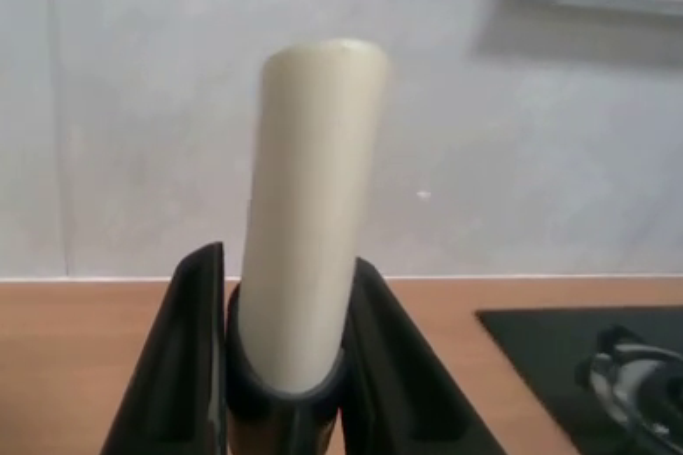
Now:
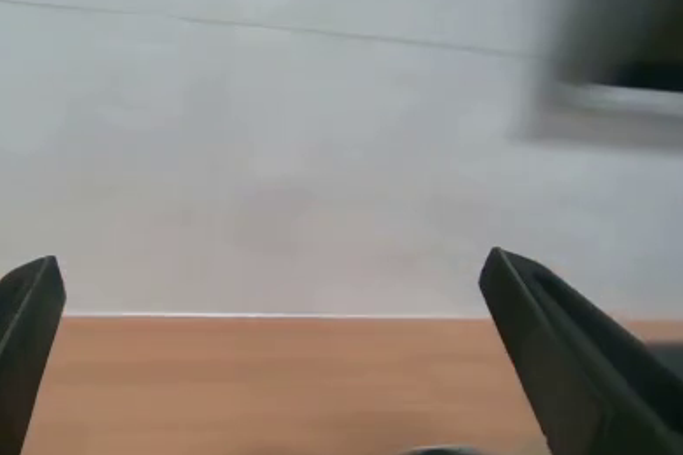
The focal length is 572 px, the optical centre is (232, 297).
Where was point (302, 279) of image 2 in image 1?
[203, 238]
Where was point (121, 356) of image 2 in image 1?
out of view
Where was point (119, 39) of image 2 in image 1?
out of view
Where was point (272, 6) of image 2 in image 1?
out of view
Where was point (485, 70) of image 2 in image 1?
out of view
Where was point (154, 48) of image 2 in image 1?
out of view
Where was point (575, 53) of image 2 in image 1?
out of view
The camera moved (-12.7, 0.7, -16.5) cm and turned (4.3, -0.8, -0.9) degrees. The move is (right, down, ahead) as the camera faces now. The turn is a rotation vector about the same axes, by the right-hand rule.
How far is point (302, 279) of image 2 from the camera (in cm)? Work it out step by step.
In image 1: (203, 238)
Lens distortion: small
Without the rotation = (203, 238) rotated by (-4.3, 0.8, 0.9) degrees = (212, 281)
Disparity in x = 212 − 302 = -90 px
Pixels from centre = 212 − 232 = -20 px
Depth = (focal length × move right − pixels from centre × move ahead) / disparity = (572 × (-12.7) − (-20) × (-16.5)) / (-90) = (-7264.4 − 330) / (-90) = -7594.4 / (-90) = 84.4 cm
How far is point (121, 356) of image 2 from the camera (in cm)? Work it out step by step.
In image 1: out of view, so can't triangulate
Estimated depth ≈ 72.8 cm
